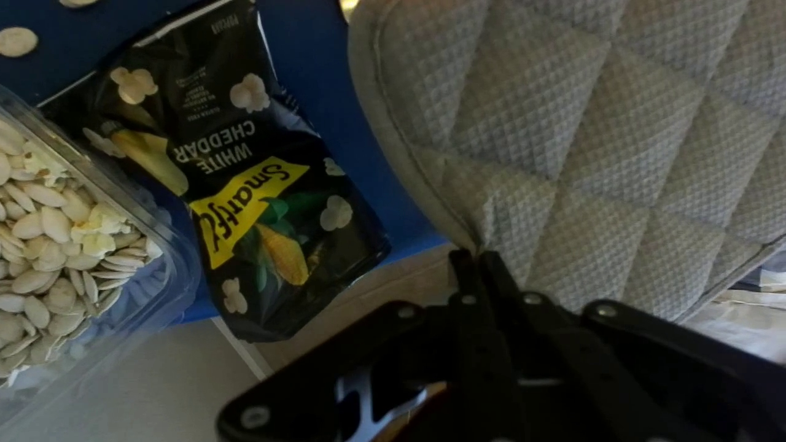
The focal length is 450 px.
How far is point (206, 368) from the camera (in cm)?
110.7
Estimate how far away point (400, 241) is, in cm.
32.5
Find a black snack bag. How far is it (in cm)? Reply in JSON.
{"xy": [184, 109], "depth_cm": 23.1}
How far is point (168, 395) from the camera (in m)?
0.907
